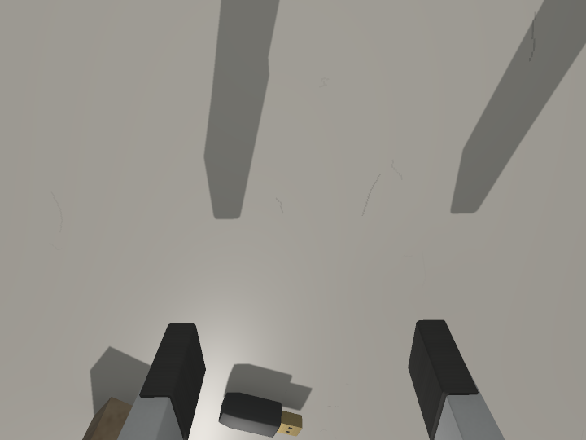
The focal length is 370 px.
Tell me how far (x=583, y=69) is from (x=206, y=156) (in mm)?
115

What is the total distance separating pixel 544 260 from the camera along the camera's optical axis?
0.456 ft

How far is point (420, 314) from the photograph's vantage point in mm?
154

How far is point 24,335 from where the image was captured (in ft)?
0.536

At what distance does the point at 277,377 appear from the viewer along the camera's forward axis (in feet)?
0.578

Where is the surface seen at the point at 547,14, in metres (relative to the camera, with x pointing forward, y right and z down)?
(0.098, 0.068, -0.055)

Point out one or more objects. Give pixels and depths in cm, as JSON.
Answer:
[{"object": "plug", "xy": [258, 415], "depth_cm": 17.4}, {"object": "cube", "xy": [108, 420], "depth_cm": 17.7}]

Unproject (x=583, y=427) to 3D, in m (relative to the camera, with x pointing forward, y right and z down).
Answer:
(0.194, 0.154, 0.110)

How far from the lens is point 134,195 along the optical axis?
0.418ft

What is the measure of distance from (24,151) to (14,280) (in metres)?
0.060

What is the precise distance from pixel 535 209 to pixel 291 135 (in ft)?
0.294

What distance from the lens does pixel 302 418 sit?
0.633 ft

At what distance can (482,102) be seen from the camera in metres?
0.110

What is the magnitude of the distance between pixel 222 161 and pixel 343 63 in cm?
4.8

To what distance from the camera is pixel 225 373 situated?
0.175 m

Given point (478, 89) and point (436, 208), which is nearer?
point (478, 89)

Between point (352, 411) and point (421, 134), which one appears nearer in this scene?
point (421, 134)

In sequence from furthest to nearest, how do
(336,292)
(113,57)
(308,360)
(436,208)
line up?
1. (308,360)
2. (336,292)
3. (436,208)
4. (113,57)
